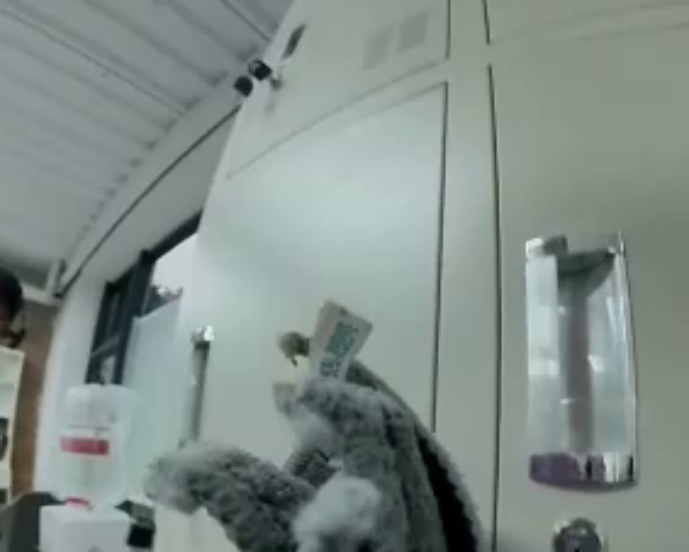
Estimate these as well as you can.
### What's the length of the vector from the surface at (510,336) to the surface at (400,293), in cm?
Roughly 6.6 cm

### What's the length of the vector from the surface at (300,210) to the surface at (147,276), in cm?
Roughly 300.2 cm

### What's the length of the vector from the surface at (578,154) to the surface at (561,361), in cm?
Roughly 10.6 cm

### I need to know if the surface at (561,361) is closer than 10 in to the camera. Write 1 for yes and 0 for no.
1

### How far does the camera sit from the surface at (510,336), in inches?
Roughly 5.7 in

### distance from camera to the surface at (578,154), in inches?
Roughly 6.5 in

